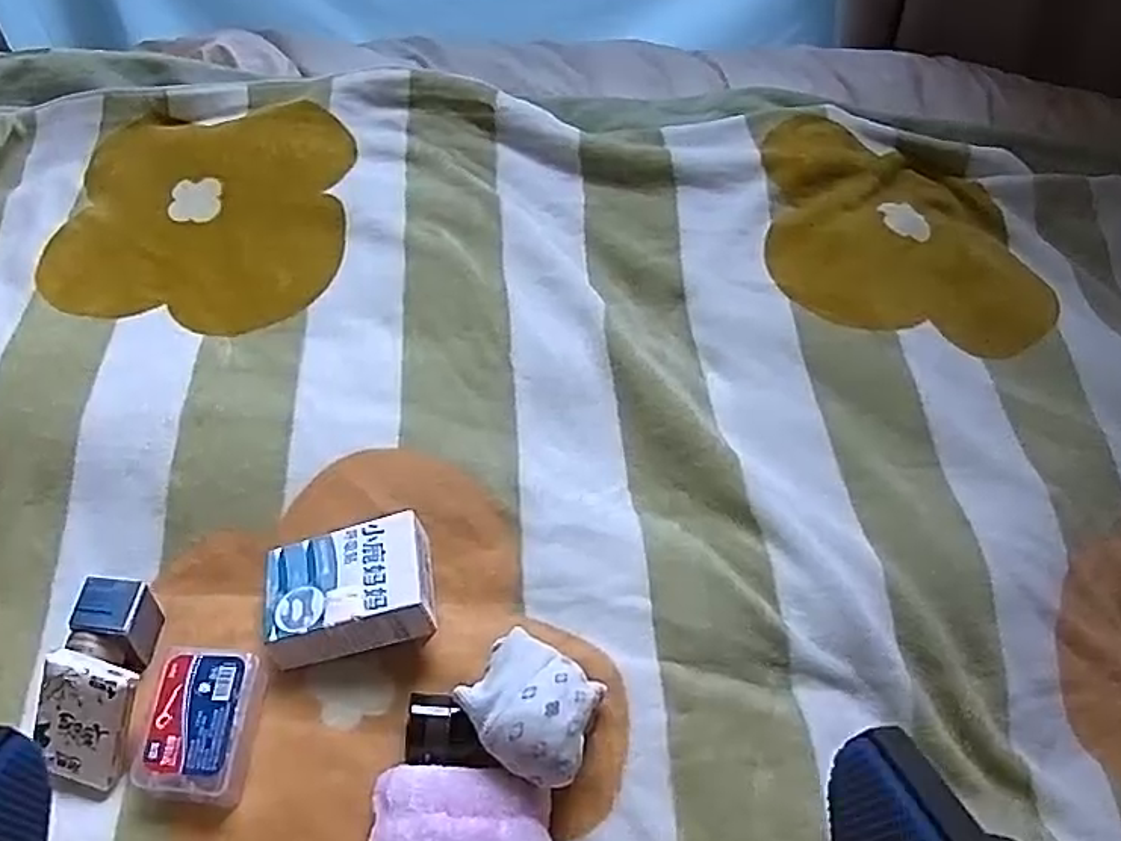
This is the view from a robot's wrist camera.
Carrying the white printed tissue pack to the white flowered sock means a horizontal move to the right in the frame.
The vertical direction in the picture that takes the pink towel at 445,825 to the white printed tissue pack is up.
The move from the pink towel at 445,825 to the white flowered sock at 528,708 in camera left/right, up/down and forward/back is 3.5cm right, 5.0cm up and 0.8cm forward.
